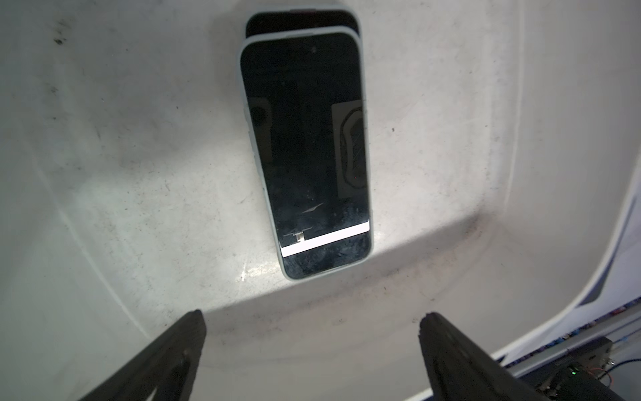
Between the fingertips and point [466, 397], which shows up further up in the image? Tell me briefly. In the image, the fingertips appear further up.
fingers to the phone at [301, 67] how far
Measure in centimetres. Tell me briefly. The phone at [301, 67] sits 13.2cm from the gripper's fingertips.
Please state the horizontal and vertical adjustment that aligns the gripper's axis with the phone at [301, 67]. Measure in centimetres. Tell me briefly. You'd move 0.9cm to the left and 9.2cm up.
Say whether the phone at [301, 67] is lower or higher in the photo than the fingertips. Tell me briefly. In the photo, the phone at [301, 67] appears higher than the fingertips.
